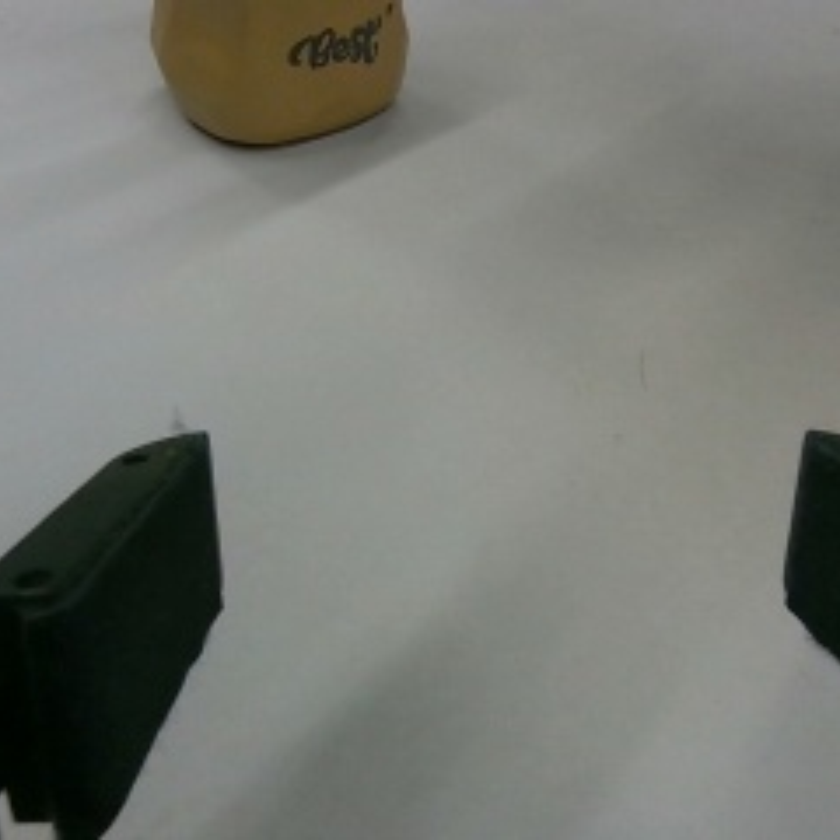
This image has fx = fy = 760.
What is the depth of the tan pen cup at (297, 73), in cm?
24.8
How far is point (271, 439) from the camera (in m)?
0.179
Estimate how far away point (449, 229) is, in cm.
23.7
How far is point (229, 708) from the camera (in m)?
0.139
